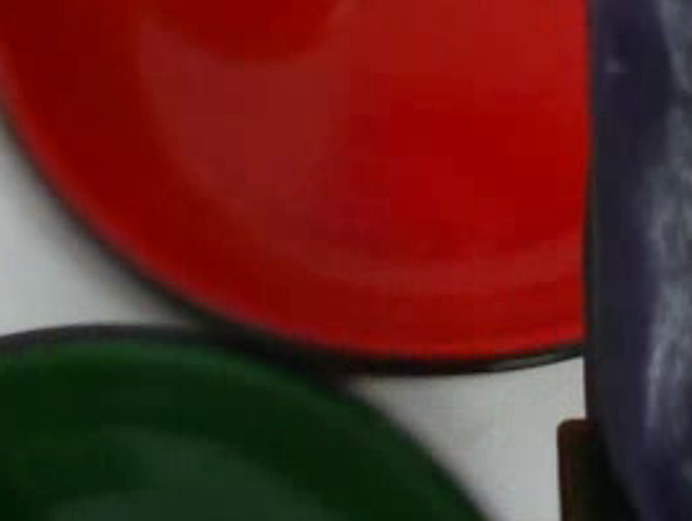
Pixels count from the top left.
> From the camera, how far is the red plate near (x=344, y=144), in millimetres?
About 400mm.
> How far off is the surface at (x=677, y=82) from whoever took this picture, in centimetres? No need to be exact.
About 17cm.
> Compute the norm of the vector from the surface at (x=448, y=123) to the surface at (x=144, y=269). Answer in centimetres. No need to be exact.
About 9cm.
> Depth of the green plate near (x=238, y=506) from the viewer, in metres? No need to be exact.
About 0.37m.
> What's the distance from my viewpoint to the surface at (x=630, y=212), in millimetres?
About 167mm.
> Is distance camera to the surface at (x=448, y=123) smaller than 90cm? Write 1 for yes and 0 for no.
1
